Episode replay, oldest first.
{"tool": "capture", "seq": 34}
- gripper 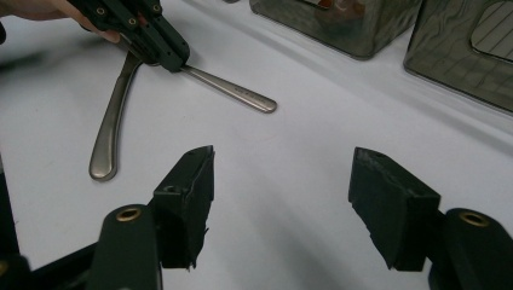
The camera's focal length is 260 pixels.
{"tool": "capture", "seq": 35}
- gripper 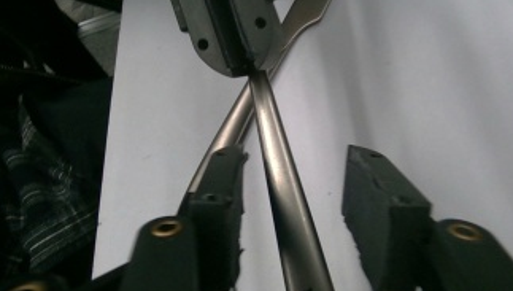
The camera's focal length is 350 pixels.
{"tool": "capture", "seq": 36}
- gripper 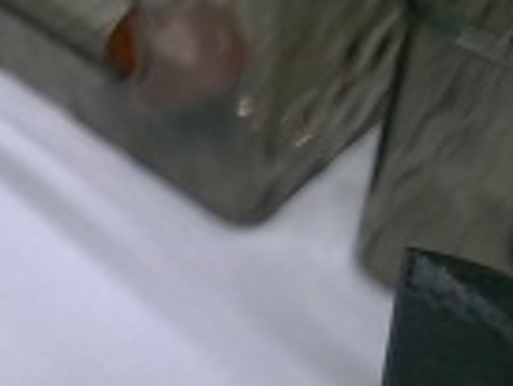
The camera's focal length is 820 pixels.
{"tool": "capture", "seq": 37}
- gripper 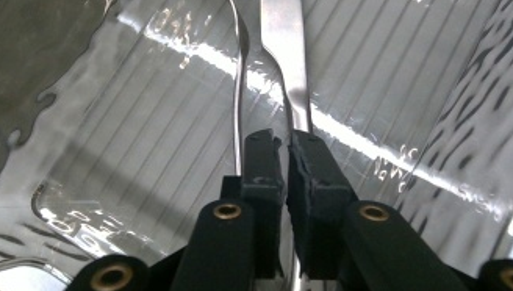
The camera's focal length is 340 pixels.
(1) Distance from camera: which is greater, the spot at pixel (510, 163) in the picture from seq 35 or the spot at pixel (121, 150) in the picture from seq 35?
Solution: spot at pixel (121, 150) in the picture from seq 35
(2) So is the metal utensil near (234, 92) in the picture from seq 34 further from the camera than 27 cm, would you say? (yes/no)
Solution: No.
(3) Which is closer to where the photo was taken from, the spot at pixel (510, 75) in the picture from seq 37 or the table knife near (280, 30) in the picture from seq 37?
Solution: spot at pixel (510, 75) in the picture from seq 37
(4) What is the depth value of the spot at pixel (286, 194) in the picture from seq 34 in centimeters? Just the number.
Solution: 15.2
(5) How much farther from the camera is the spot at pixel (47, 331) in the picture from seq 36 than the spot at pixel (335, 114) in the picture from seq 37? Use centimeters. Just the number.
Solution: 2.7
